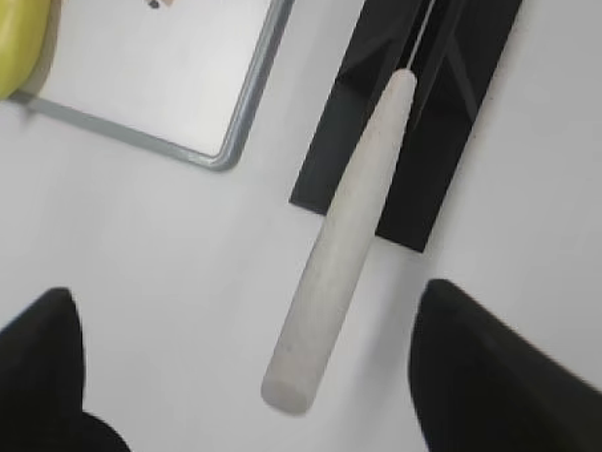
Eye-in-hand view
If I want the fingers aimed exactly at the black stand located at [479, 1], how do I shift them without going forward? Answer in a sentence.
Move 12.6 cm right and 2.7 cm up.
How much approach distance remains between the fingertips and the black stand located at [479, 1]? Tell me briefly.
Close to 25.4 cm.
